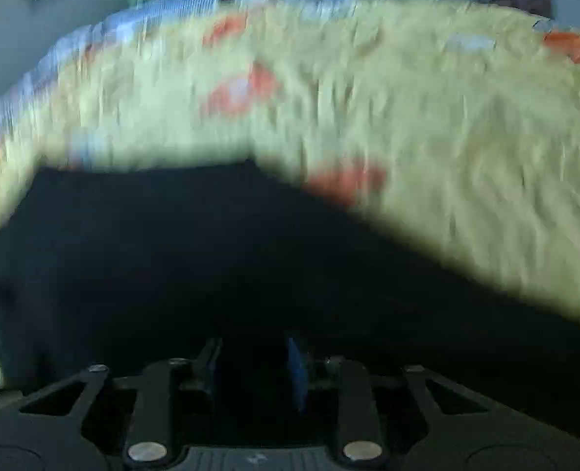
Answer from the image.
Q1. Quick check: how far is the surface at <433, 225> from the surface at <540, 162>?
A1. 101 mm

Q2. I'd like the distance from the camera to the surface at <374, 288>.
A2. 162 mm

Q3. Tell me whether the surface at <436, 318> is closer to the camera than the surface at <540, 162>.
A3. yes

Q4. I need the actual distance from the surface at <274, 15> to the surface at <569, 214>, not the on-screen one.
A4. 609 mm

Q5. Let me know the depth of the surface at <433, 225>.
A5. 193 mm

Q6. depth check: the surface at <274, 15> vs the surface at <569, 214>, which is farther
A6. the surface at <274, 15>

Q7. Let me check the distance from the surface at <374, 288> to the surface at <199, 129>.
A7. 257 mm

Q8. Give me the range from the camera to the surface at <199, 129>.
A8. 345 mm

